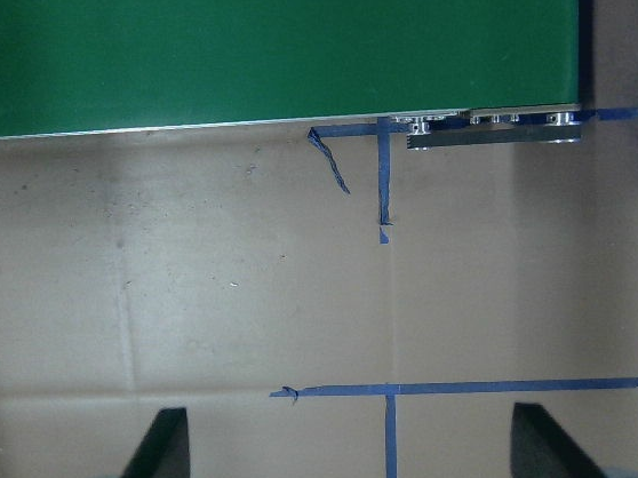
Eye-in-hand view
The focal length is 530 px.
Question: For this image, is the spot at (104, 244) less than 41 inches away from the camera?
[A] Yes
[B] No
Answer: A

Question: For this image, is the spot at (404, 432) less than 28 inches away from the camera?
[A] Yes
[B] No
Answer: A

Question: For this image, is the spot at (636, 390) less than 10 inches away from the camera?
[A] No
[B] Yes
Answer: A

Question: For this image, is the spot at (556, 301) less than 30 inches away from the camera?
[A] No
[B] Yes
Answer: B

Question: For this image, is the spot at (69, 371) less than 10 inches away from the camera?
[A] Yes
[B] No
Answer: B

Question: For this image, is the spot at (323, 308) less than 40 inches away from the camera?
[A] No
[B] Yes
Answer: B

